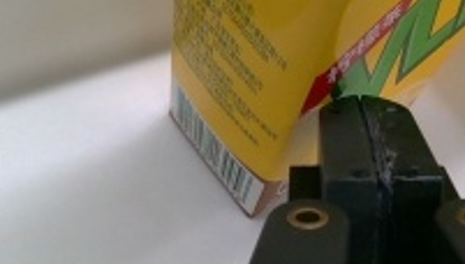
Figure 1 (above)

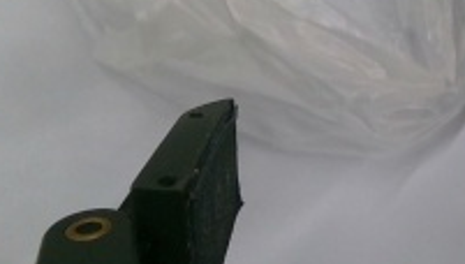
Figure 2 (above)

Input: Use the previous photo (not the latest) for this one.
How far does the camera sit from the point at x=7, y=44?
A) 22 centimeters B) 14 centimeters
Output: B) 14 centimeters
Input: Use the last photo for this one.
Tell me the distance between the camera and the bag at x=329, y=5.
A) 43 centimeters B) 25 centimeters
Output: B) 25 centimeters
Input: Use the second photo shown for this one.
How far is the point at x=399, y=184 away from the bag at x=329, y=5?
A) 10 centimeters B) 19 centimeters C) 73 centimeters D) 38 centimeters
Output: A) 10 centimeters
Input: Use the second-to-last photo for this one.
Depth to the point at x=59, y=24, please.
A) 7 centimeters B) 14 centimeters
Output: B) 14 centimeters
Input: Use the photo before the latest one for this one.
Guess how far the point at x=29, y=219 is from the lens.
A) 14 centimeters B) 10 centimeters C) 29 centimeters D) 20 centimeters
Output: A) 14 centimeters
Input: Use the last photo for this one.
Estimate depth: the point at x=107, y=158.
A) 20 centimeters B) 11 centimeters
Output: A) 20 centimeters
